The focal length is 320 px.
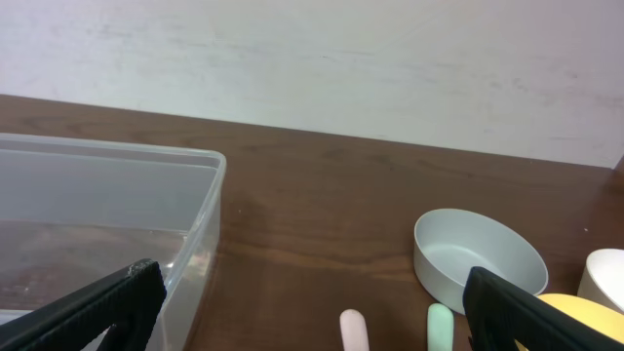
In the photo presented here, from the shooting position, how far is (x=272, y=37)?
519 millimetres

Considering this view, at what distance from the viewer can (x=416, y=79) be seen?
537mm

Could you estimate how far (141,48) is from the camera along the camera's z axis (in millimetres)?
546

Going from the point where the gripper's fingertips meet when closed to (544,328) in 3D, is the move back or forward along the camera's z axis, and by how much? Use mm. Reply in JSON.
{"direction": "back", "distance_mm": 31}

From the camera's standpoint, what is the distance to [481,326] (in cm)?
8.6

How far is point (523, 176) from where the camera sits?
1.757 ft

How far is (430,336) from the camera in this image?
0.27 metres

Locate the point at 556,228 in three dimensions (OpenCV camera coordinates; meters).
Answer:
(0.331, 0.073, 0.419)

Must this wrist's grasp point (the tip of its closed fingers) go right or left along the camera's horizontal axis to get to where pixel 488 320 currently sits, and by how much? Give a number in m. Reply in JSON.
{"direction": "right", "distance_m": 0.047}

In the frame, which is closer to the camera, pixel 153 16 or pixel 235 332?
pixel 235 332

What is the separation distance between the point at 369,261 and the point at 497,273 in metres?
0.14

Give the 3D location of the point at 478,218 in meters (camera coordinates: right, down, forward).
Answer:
(0.187, 0.049, 0.348)

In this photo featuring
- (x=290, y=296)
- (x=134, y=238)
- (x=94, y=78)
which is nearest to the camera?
(x=290, y=296)

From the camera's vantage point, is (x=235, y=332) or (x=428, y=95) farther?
(x=428, y=95)

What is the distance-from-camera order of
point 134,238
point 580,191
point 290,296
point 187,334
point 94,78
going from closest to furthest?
point 187,334 < point 290,296 < point 134,238 < point 580,191 < point 94,78

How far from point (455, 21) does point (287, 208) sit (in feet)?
1.27

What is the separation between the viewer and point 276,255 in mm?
334

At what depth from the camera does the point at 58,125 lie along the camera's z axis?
0.54 metres

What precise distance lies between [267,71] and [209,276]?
0.37 meters

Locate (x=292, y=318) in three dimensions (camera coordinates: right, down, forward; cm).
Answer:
(-1.5, 12.5, 27.4)

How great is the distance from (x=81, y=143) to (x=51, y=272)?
0.12m

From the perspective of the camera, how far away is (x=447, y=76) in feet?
1.74

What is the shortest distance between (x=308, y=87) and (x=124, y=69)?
0.34 metres

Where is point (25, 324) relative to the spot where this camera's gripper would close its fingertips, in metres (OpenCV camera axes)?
(-0.051, -0.008, -0.038)

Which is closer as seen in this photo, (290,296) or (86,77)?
(290,296)

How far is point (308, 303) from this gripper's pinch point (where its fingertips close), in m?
0.21

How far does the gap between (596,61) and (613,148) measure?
0.587 feet
